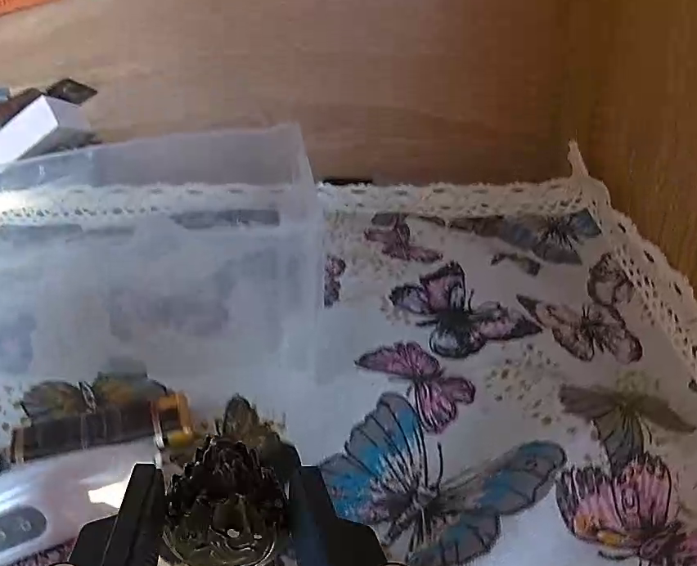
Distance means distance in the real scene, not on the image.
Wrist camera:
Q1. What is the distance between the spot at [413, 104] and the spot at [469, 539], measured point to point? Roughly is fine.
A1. Approximately 373 mm.

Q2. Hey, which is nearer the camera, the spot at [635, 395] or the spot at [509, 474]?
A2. The spot at [509, 474].

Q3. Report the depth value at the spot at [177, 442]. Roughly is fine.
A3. Looks like 179 mm.

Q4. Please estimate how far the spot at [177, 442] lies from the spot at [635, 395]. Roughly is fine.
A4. That's roughly 205 mm.

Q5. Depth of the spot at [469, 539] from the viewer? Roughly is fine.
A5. That's 135 mm.

